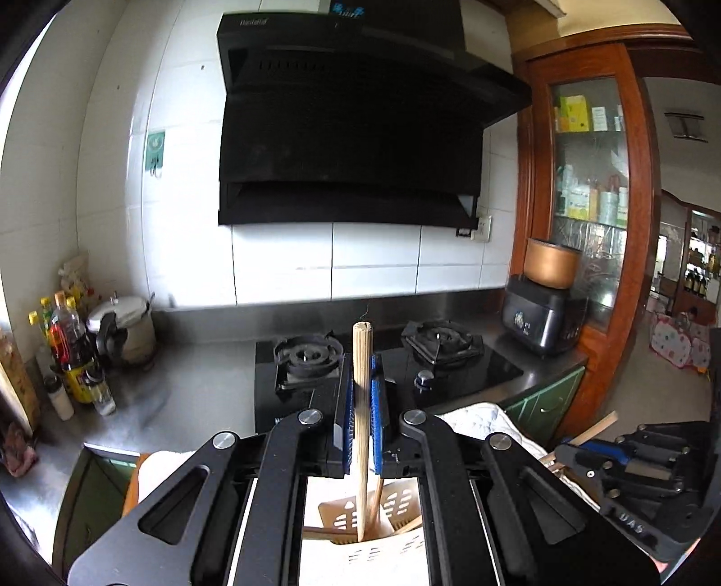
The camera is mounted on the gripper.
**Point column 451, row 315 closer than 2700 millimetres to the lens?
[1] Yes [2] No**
1

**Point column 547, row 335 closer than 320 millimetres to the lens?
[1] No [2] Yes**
1

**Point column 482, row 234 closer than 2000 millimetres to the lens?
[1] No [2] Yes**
2

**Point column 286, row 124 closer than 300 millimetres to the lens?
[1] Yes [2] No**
2

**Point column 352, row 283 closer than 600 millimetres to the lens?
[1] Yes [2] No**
2

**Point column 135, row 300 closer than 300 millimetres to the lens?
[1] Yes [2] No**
2

